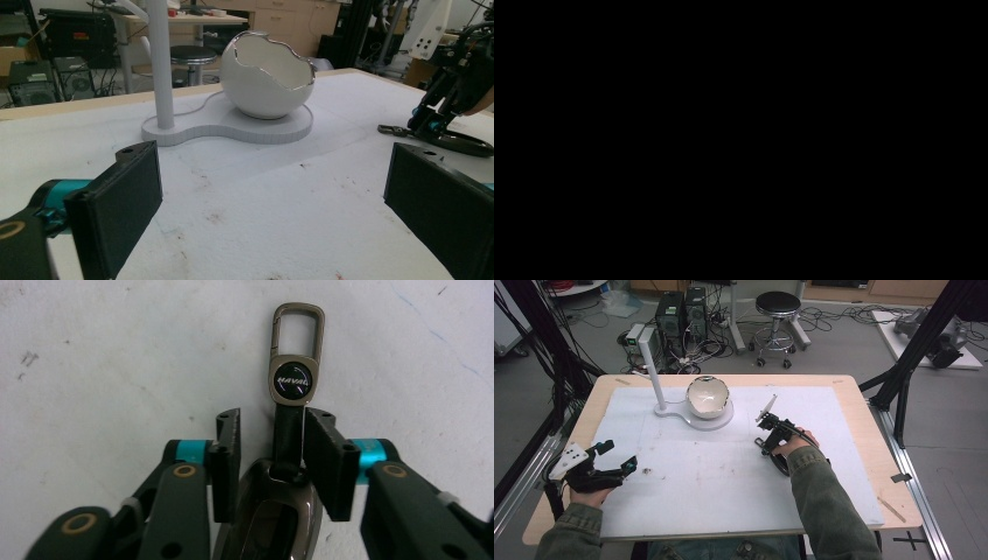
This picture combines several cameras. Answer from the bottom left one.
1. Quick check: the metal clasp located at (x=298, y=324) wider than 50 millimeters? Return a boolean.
False
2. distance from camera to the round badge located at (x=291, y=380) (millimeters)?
93 millimeters.
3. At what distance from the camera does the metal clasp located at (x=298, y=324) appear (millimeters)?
The metal clasp located at (x=298, y=324) sits about 108 millimeters away.
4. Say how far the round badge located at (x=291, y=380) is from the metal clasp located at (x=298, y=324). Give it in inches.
Roughly 1.2 inches in a straight line.
